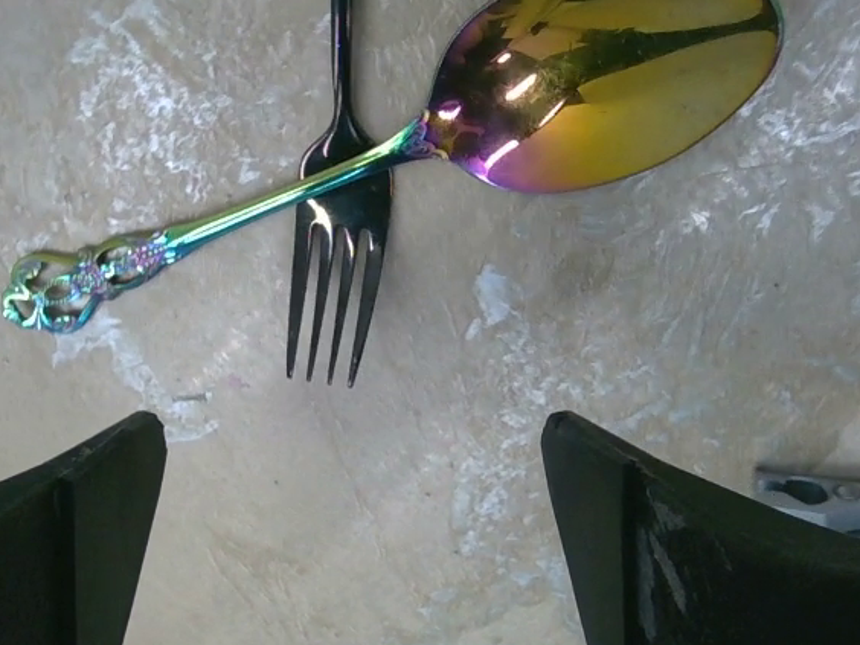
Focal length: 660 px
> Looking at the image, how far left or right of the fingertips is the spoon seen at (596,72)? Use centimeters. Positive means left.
-4.5
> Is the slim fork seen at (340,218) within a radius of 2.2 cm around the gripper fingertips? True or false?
false
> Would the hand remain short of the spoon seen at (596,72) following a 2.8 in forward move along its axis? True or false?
false
